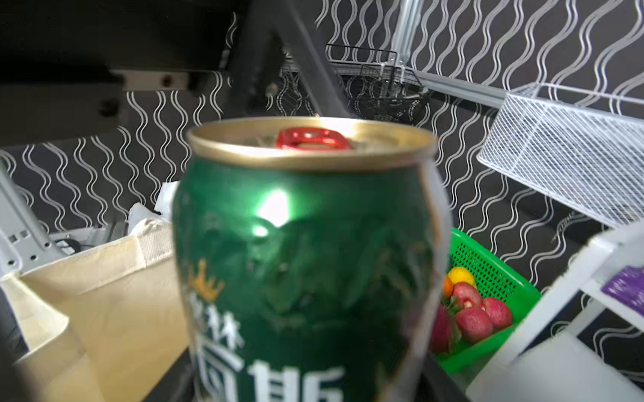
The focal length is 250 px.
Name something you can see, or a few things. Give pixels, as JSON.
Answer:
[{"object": "green can", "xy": [305, 250]}]

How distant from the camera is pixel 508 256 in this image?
57.0cm

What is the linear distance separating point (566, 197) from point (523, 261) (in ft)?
0.777

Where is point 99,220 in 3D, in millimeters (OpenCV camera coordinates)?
(-552, 45, 578)

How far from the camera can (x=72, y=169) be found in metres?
0.500

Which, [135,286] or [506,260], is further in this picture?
[506,260]

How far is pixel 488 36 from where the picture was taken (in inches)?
21.71

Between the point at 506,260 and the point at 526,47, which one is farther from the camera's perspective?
the point at 506,260

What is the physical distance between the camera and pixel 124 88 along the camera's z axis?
3.47 inches

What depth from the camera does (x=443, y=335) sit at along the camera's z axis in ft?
1.412

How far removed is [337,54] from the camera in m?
0.646

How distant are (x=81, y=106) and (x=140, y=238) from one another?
180 millimetres

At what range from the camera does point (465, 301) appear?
545 millimetres

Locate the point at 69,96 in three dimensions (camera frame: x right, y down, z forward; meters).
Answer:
(-0.081, -0.031, 0.073)

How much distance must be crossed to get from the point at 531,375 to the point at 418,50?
67.6 cm

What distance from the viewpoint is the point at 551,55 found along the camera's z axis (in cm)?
47.6

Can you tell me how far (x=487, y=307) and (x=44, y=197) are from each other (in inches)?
37.73

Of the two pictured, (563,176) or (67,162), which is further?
(67,162)
